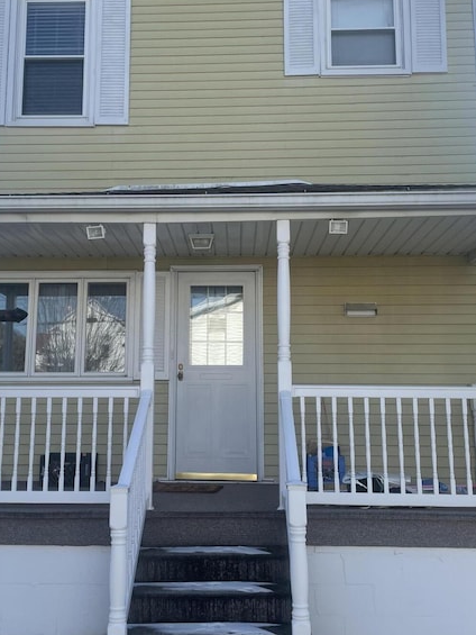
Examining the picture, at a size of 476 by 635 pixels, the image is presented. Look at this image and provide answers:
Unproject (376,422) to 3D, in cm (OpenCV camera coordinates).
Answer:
(131, 99, 679)

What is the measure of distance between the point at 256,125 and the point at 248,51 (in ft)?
2.63

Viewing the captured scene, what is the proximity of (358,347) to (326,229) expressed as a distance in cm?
139

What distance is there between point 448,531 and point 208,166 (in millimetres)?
3961

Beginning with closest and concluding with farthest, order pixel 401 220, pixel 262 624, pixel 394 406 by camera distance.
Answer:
pixel 262 624, pixel 401 220, pixel 394 406

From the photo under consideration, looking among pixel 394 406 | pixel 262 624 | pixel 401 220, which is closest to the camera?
pixel 262 624

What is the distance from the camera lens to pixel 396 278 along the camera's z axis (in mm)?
6930

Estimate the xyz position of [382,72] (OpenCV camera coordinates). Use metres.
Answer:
(1.45, -2.46, 7.09)

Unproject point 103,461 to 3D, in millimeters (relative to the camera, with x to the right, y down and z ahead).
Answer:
(-1281, 1369, 6727)

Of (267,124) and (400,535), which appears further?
(267,124)

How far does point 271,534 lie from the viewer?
507 cm

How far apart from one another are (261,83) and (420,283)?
2.55 m

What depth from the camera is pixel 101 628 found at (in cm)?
492

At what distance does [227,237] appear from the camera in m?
6.28

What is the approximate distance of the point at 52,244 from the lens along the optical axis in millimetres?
6464

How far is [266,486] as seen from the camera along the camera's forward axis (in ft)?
21.1

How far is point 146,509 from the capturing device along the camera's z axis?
204 inches

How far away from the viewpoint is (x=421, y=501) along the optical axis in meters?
5.12

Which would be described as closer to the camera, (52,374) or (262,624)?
(262,624)

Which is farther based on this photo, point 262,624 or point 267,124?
point 267,124

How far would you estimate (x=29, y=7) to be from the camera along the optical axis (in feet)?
24.0

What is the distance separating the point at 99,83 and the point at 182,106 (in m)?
0.89

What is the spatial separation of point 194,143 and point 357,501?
3812mm
